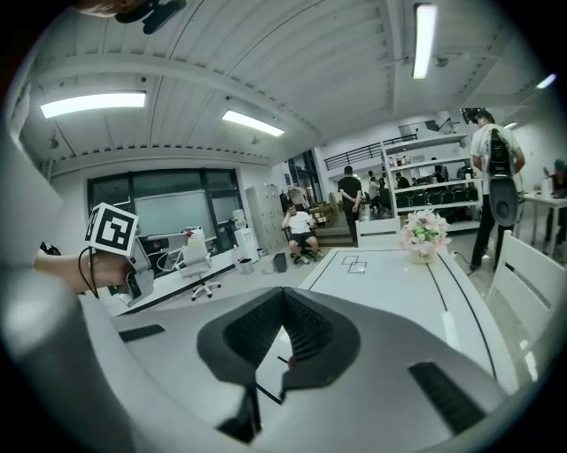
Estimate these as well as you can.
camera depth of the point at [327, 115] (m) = 2.33
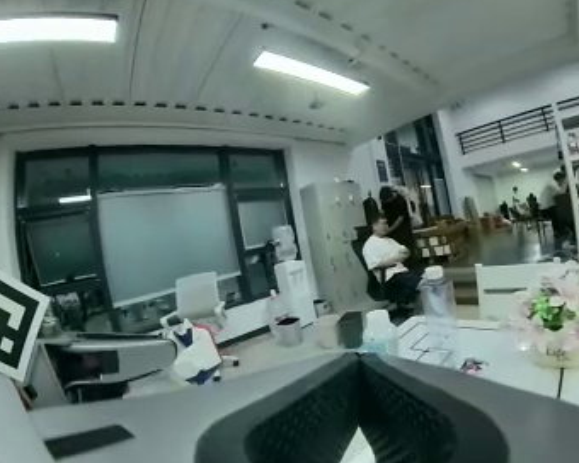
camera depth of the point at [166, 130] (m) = 2.96
